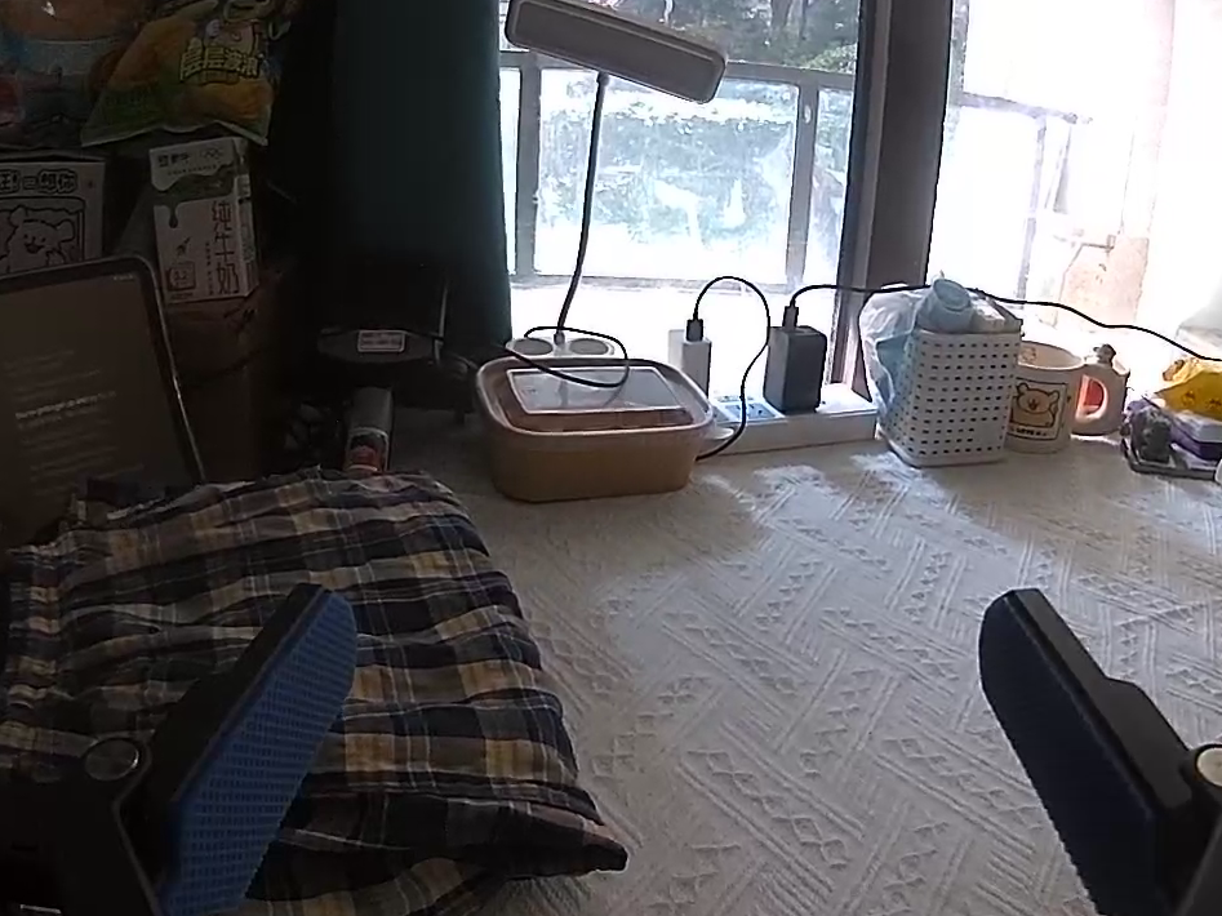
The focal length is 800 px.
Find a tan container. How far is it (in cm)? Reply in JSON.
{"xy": [558, 438], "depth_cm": 51.5}
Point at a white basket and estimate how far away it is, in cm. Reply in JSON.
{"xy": [951, 403], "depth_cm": 62.2}
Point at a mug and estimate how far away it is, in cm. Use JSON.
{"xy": [1045, 414], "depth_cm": 65.2}
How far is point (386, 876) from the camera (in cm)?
20.4
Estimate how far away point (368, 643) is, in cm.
28.5
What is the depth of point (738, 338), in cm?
68.9
